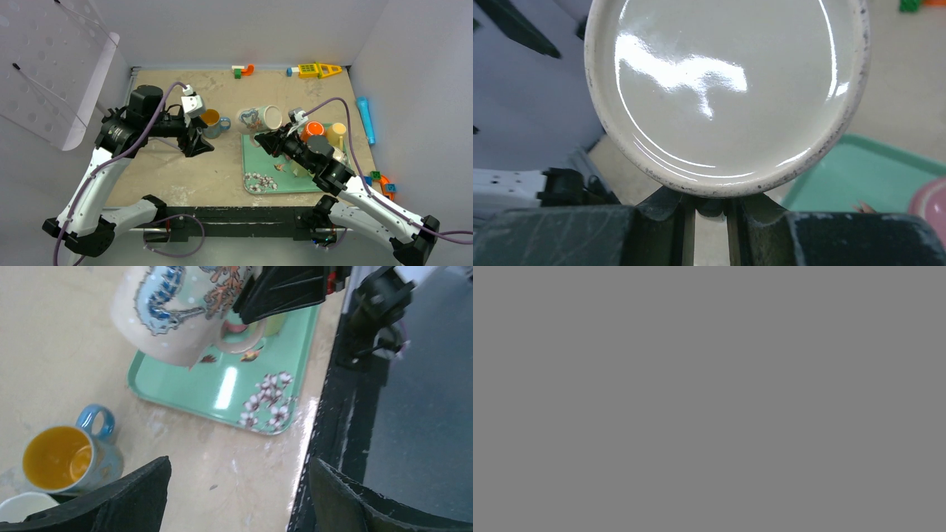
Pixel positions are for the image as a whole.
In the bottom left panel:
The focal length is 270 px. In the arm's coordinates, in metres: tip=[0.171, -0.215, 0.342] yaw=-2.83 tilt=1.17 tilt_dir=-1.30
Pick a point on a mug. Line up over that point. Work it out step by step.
Mug: at (173, 310)
Where the gripper would land: (229, 495)
Error right in the image ≈ -0.050 m
Error up in the image ≈ 0.116 m
Image right, in the arm's axes = (cos(yaw), sin(yaw)) = (cos(-2.83), sin(-2.83)) = (-0.952, -0.307)
Image up, in the arm's axes = (-sin(yaw), cos(yaw)) = (0.307, -0.952)
Move = error right × image right + error up × image up = -0.050 × (-0.952, -0.307) + 0.116 × (0.307, -0.952) = (0.083, -0.095) m
Target = tip + move = (0.171, -0.215) + (0.083, -0.095) = (0.254, -0.310) m
Length of the move = √(0.083² + (-0.095)²) = 0.126 m
Lined up before the move (within 0.02 m)? 0.126 ≥ 0.02, so no
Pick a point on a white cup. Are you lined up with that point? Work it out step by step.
White cup: at (18, 508)
Where the gripper would land: (229, 495)
Error right in the image ≈ -0.253 m
Error up in the image ≈ -0.022 m
Image right, in the arm's axes = (cos(yaw), sin(yaw)) = (cos(-2.83), sin(-2.83)) = (-0.952, -0.307)
Image up, in the arm's axes = (-sin(yaw), cos(yaw)) = (0.307, -0.952)
Move = error right × image right + error up × image up = -0.253 × (-0.952, -0.307) + (-0.022) × (0.307, -0.952) = (0.234, 0.099) m
Target = tip + move = (0.171, -0.215) + (0.234, 0.099) = (0.405, -0.116) m
Length of the move = √(0.234² + 0.099²) = 0.254 m
Lined up (within 0.02 m)? 0.254 ≥ 0.02, so no
